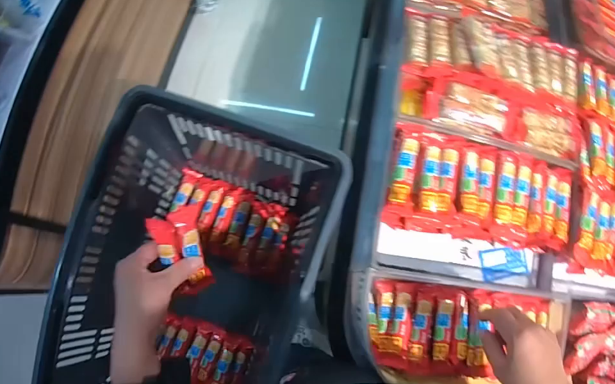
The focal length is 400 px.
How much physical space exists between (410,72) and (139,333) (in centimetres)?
46.7

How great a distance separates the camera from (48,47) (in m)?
0.691

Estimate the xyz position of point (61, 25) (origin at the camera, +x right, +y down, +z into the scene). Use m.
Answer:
(-0.560, -0.392, 0.711)

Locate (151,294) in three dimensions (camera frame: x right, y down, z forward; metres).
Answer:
(-0.166, 0.103, 0.385)

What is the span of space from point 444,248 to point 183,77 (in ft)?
4.024

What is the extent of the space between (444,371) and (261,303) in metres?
0.341

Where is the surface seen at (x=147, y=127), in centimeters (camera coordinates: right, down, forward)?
(-24.5, -10.2, 56.5)

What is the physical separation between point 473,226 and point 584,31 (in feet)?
1.359

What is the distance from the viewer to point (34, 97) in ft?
2.228

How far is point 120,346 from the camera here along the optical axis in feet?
1.160

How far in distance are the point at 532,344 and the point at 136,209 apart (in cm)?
56.9

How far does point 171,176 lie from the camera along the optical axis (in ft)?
2.150

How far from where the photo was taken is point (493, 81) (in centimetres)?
50.2

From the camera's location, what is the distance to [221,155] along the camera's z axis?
2.364ft

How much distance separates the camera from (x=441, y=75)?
0.509m

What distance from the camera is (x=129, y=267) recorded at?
1.303ft

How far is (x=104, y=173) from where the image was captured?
1.587 ft
